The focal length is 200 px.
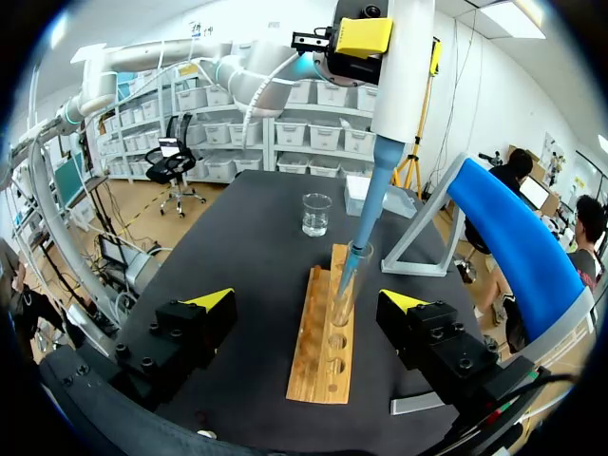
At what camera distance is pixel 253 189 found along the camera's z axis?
0.64 metres

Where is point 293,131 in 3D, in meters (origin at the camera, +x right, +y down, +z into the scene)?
(-0.137, -0.832, 1.720)

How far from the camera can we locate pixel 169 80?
1.51m

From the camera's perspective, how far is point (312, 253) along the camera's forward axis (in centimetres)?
42.6

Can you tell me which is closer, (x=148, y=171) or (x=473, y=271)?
(x=473, y=271)

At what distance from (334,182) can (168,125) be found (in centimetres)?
193.7

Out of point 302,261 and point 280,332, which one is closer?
point 280,332

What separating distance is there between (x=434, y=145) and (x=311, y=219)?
7.908 feet

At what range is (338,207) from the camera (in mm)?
579

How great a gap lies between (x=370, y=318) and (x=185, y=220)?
188.8cm

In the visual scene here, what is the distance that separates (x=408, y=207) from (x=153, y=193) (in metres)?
2.82

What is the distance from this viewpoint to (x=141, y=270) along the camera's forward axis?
2.590 ft

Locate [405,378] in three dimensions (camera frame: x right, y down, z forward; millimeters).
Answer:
(148, 238, 207)

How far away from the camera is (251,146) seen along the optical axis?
184.7 centimetres

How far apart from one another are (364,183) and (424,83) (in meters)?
0.52

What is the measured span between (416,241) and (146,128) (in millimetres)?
3419

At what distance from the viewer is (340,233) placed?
48.7 centimetres

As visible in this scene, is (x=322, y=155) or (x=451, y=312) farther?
(x=322, y=155)

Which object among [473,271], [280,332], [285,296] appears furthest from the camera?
[473,271]

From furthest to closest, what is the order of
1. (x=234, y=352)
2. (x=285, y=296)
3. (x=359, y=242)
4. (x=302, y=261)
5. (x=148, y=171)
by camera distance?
(x=148, y=171), (x=302, y=261), (x=285, y=296), (x=234, y=352), (x=359, y=242)

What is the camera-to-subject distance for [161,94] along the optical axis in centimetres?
148.7

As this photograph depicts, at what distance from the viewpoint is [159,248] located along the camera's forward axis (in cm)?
132.0

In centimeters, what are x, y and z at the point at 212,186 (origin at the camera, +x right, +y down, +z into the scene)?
(-116.1, -42.6, 222.1)
